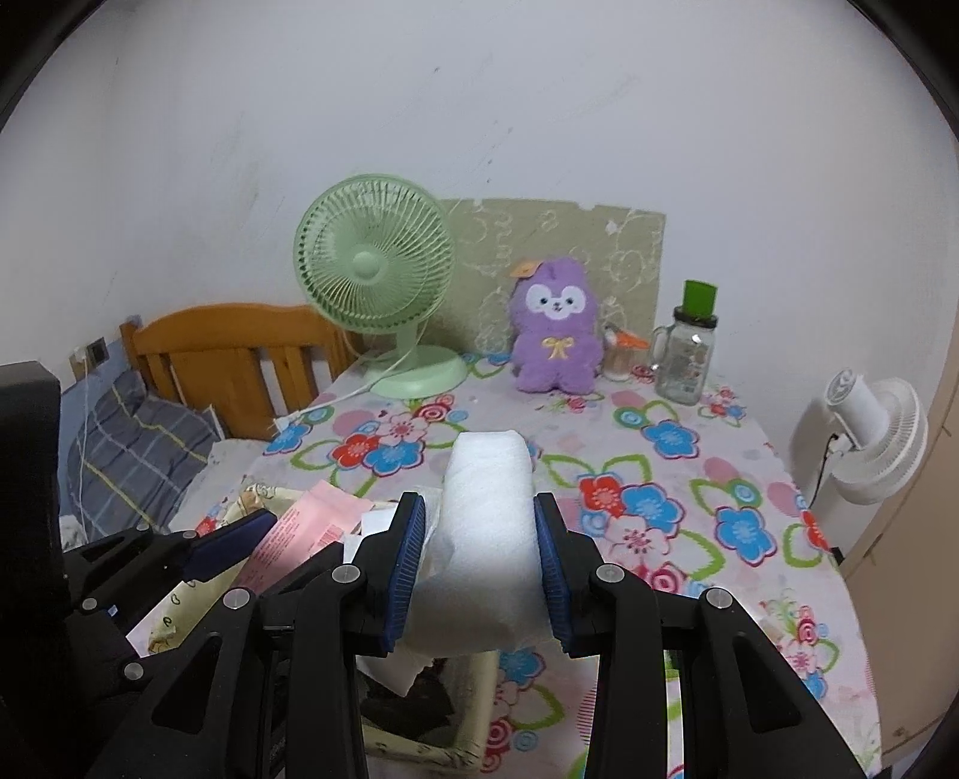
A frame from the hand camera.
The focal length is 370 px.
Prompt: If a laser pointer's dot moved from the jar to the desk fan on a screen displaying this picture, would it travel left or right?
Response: left

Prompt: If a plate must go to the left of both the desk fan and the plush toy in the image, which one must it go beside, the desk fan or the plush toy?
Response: the desk fan

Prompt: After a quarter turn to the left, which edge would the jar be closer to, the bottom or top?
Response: top

